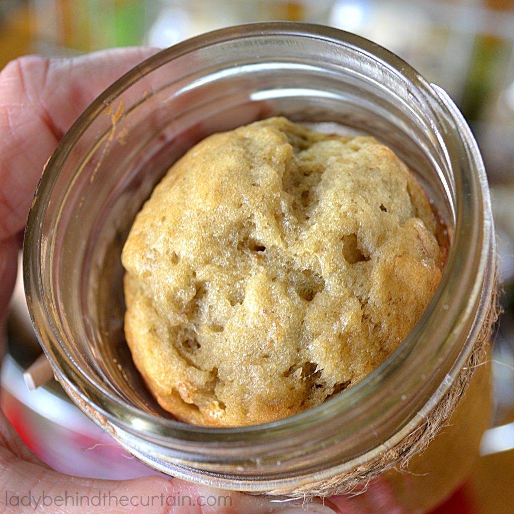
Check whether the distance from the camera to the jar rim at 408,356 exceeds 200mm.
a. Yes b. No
b
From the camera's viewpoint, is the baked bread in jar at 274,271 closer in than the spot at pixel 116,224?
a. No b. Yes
b
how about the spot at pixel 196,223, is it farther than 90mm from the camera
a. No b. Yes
b
